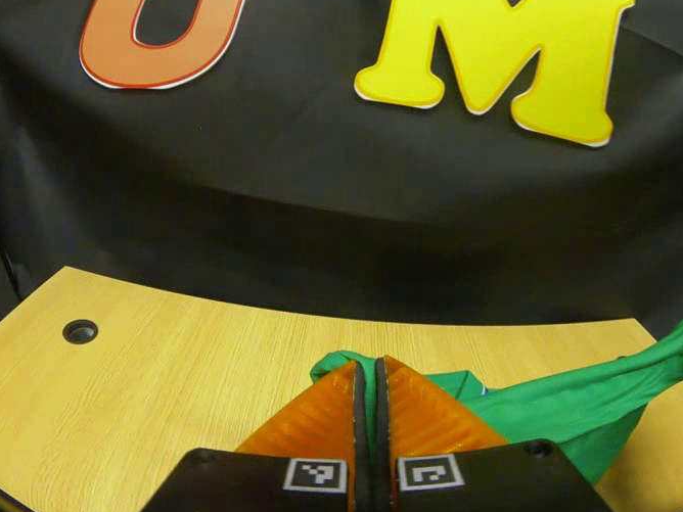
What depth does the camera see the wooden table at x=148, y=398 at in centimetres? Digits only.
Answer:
29.3
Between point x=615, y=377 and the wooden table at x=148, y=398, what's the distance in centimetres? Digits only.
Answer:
51.3
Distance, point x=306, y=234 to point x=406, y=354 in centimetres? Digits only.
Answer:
21.9
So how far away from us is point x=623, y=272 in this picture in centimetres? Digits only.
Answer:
43.4
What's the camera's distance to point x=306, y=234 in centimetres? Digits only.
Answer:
43.2
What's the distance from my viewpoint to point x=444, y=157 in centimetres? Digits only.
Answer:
35.5
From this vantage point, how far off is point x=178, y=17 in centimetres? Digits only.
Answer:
27.9
